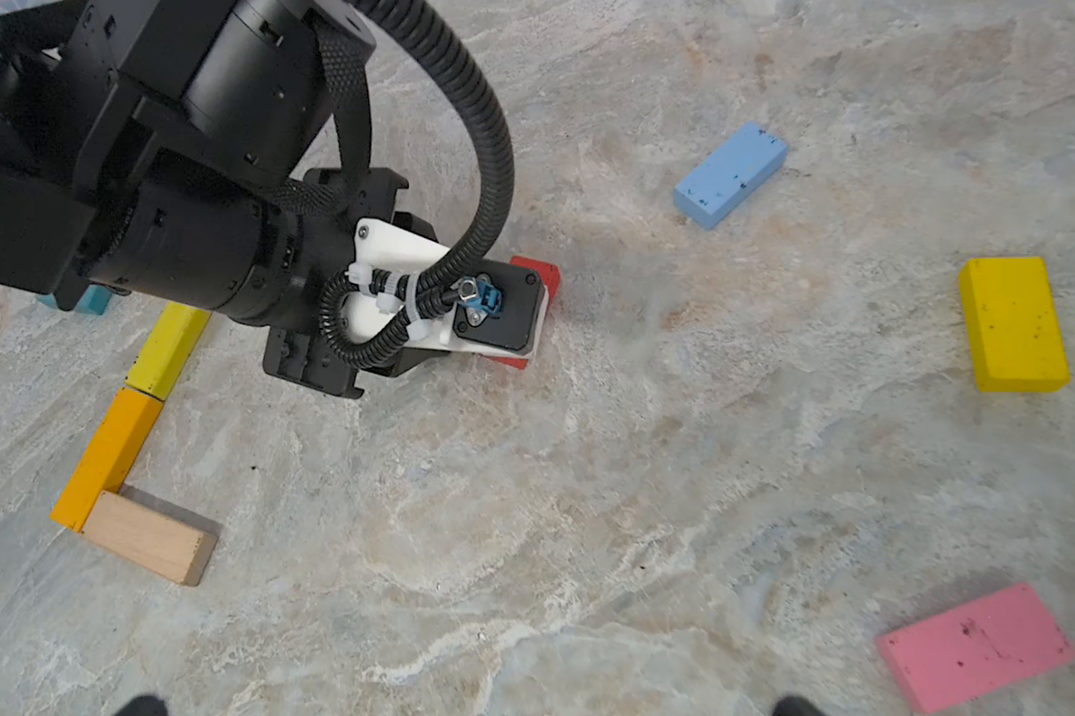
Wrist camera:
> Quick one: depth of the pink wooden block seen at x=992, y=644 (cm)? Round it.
25
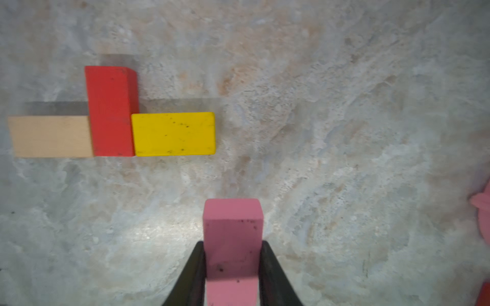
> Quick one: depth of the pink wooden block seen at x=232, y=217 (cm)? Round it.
8
